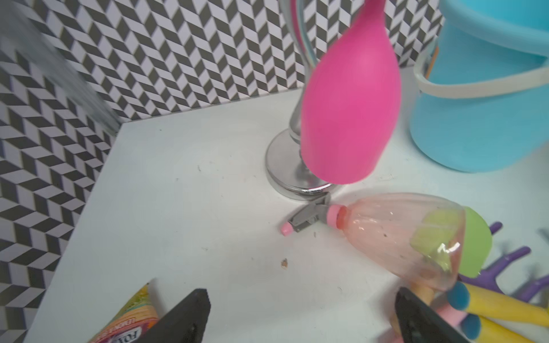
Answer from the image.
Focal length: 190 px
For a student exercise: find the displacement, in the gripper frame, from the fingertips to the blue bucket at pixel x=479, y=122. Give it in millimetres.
Go 234 millimetres right, 42 millimetres up and 174 millimetres forward.
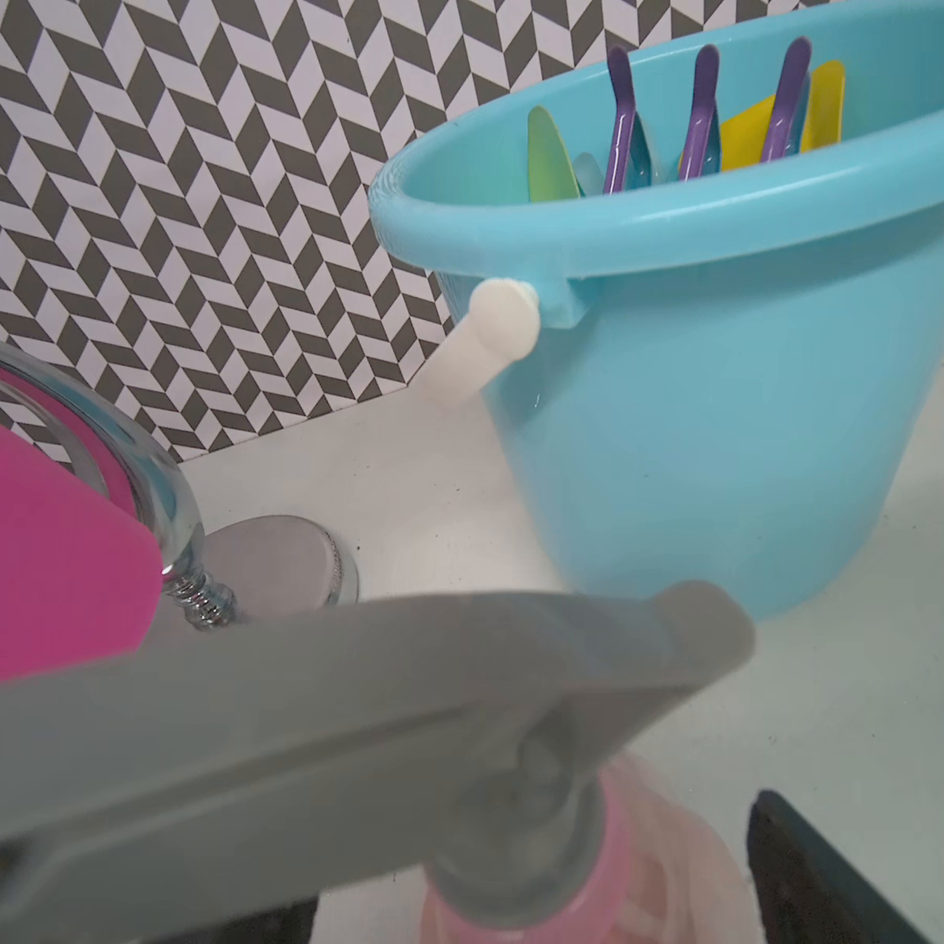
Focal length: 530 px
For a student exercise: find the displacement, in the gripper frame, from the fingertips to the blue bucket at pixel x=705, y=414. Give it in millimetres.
Go 59 millimetres right, 40 millimetres up and 78 millimetres forward.
